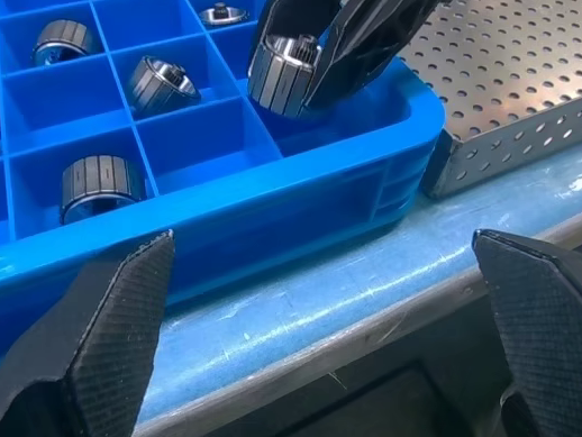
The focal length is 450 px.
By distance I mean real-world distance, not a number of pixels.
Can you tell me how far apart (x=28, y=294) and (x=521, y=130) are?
22.0 cm

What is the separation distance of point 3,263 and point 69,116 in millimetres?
132

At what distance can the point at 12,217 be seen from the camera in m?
0.159

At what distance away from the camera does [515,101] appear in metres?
0.278

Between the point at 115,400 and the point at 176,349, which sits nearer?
the point at 115,400

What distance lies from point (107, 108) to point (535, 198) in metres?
0.237

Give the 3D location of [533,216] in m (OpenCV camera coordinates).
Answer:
(0.126, -0.001, 0.235)

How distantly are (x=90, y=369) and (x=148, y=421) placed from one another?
116 millimetres

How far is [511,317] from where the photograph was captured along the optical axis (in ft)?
0.304

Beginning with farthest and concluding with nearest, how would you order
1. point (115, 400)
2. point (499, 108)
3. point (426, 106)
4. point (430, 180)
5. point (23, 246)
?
point (499, 108) → point (430, 180) → point (426, 106) → point (23, 246) → point (115, 400)

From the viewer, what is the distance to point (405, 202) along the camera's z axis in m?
0.202

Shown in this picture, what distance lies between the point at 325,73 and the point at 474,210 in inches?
4.76

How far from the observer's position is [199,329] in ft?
0.595

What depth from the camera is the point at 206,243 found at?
0.158 m

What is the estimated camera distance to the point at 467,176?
8.88 inches

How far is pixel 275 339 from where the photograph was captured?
0.602 ft

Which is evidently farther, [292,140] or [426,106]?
[292,140]

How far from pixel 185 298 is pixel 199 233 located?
39 millimetres

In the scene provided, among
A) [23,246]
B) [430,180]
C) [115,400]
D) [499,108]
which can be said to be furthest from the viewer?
[499,108]

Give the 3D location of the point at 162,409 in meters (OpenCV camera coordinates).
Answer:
(-0.048, 0.072, 0.166)

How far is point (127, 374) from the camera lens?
7.6 centimetres

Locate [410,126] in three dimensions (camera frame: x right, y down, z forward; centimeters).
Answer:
(4.5, -3.5, 16.8)

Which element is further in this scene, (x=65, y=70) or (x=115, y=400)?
(x=65, y=70)
